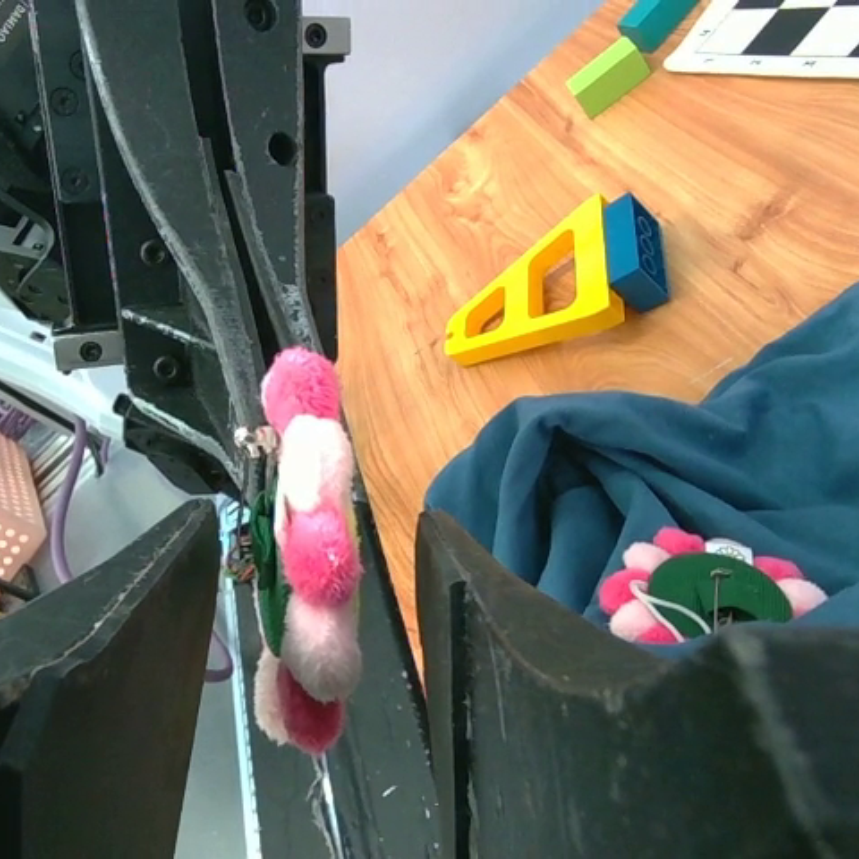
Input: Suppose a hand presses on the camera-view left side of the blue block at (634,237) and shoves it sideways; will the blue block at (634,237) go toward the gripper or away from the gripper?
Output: Away from the gripper.
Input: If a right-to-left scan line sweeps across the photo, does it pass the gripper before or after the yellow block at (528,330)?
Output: After.
